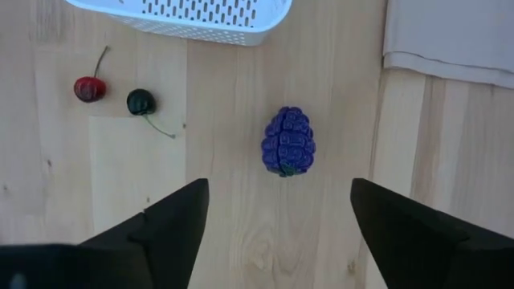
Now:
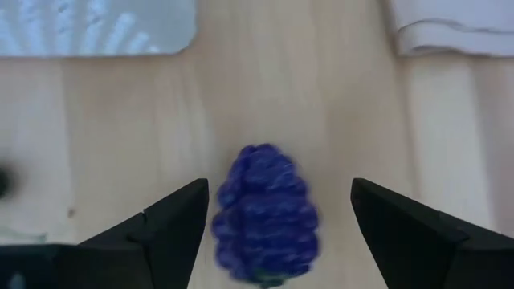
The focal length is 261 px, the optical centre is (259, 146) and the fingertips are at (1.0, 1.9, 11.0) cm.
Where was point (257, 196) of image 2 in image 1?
[288, 133]
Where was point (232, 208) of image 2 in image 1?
[274, 137]
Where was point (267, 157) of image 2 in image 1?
[295, 115]
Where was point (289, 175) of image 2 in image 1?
[305, 125]
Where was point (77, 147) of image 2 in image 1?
[191, 90]
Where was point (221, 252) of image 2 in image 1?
[265, 156]
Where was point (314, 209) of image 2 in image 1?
[314, 143]
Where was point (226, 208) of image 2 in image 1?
[269, 136]
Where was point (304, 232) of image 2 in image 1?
[307, 154]
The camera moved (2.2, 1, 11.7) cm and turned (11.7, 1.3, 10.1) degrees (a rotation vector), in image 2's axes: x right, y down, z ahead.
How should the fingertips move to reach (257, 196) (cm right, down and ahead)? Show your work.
Same point in image 1: (288, 133)
Lens distortion: small
With the camera's turn undone = (288, 133) rotated by (-11.7, -1.3, -10.1) degrees = (284, 182)
Disparity in x = 284 - 257 = 27 px
Pixels from centre = 284 - 259 = 25 px
Depth = (focal length * move right - pixels from centre * move ahead) / disparity = (261 * 2.2 - 25 * 11.7) / 27 = (574.2 - 292.5) / 27 = 281.7 / 27 = 10.4 cm
Right of the camera = (x - centre x) * depth / focal length = (257 - 259) * 10.4 / 261 = -0.1 cm
Down from the camera = (y - centre y) * depth / focal length = (196 - 146) * 10.4 / 261 = 2.0 cm
From the fingertips = (right, down, depth) - fingertips = (-0.1, 2.0, 10.4) - (1.0, 1.9, 11.0) = (-1.1, 0.1, -0.6) cm
Is that point where the fingertips would close? yes
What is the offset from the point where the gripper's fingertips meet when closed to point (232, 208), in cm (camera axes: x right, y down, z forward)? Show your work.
Same point in image 1: (274, 137)
Lens distortion: small
With the camera's turn undone = (274, 137) rotated by (-11.7, -1.3, -10.1) degrees = (271, 188)
Disparity in x = 271 - 232 = 39 px
Pixels from centre = 271 - 259 = 12 px
Depth = (focal length * move right - pixels from centre * move ahead) / disparity = (261 * 2.2 - 12 * 11.7) / 39 = (574.2 - 140.4) / 39 = 433.8 / 39 = 11.1 cm
Right of the camera = (x - centre x) * depth / focal length = (232 - 259) * 11.1 / 261 = -1.1 cm
Down from the camera = (y - centre y) * depth / focal length = (208 - 146) * 11.1 / 261 = 2.6 cm
From the fingertips = (right, down, depth) - fingertips = (-1.1, 2.6, 11.1) - (1.0, 1.9, 11.0) = (-2.1, 0.7, 0.1) cm
Is that point where the fingertips would close? maybe
